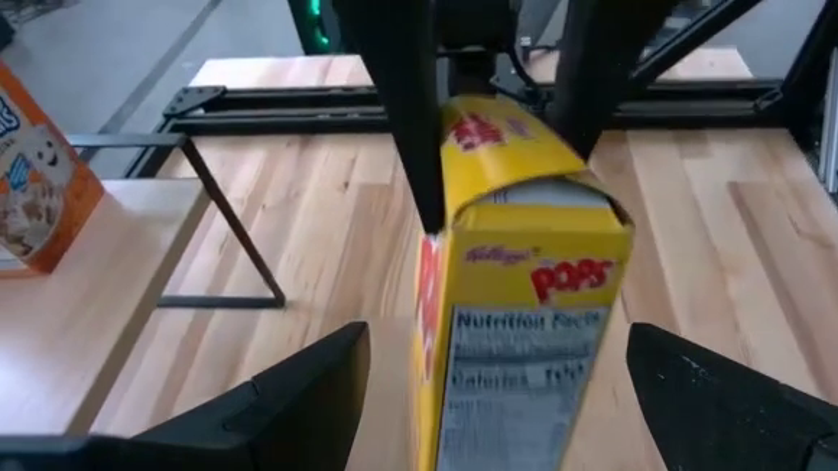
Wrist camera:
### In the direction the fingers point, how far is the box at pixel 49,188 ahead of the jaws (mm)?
around 158 millimetres

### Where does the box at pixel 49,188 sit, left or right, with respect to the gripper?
left

